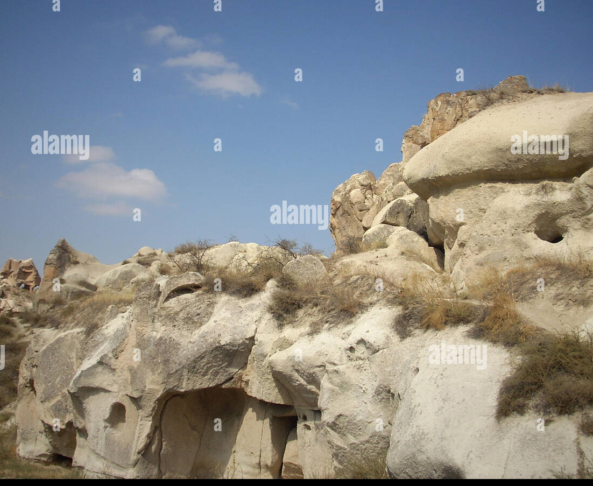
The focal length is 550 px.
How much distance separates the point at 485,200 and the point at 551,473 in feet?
22.0

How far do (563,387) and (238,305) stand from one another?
21.6ft

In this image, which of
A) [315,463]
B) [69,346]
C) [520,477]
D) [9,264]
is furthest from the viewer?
[9,264]

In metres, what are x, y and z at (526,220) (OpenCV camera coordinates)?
(4.32, -0.42, 10.32)

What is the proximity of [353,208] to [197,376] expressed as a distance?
12019 millimetres

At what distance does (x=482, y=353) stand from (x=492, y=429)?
119 centimetres

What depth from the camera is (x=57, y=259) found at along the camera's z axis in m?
25.8

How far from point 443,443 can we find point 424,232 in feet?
28.2

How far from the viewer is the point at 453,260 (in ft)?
38.0

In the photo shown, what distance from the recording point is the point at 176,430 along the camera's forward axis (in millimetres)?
11167

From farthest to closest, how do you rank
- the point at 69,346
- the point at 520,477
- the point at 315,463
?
the point at 69,346 > the point at 315,463 > the point at 520,477

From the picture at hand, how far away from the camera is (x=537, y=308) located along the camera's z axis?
7.92m

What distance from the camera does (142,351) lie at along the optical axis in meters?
11.0

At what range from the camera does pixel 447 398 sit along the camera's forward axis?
22.6 feet

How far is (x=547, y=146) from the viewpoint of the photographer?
10291mm

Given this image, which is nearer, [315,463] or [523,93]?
[315,463]

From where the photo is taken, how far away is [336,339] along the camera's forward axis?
9.30m

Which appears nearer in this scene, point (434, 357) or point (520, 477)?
point (520, 477)

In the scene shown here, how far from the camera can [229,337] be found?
10.6 meters

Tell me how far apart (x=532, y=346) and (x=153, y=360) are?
7016mm

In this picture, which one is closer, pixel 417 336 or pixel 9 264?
pixel 417 336

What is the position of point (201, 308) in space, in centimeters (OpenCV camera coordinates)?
(-193, 133, 1124)

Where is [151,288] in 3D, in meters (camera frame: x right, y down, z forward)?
(-3.08, 0.97, 11.71)
